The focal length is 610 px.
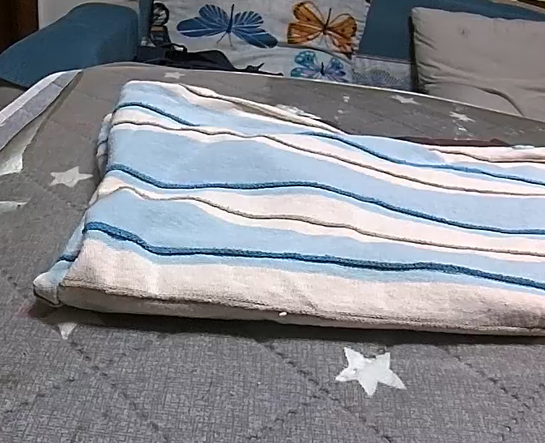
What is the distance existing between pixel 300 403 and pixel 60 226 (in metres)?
0.15

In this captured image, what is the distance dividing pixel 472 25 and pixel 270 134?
5.461 ft

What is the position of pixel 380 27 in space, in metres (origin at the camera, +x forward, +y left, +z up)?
(1.803, -0.344, 0.602)

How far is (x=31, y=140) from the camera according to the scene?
376 mm

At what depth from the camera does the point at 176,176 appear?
28.2cm

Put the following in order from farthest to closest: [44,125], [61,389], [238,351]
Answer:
1. [44,125]
2. [238,351]
3. [61,389]

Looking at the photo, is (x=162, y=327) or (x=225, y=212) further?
(x=225, y=212)

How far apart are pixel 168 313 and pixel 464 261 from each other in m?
0.13

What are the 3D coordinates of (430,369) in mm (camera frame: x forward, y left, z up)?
(212, -58, -51)

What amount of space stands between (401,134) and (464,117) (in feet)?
0.35

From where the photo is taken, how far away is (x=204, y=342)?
0.21 m

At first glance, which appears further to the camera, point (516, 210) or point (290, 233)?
point (516, 210)

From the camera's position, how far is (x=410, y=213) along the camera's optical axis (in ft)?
0.98

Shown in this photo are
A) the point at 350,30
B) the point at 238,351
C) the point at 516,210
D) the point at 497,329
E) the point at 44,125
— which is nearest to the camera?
the point at 238,351

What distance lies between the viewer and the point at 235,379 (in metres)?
0.20

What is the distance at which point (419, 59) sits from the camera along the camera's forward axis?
71.09 inches

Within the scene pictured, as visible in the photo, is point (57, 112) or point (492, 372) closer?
point (492, 372)

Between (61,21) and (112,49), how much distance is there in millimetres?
224

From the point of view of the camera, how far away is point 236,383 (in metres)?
0.19

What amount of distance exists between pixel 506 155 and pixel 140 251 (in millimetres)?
282

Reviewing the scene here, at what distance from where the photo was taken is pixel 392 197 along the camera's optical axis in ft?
1.01

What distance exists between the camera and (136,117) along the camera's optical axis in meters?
0.31

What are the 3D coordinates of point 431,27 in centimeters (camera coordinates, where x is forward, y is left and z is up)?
(176.9, -49.7, 60.2)
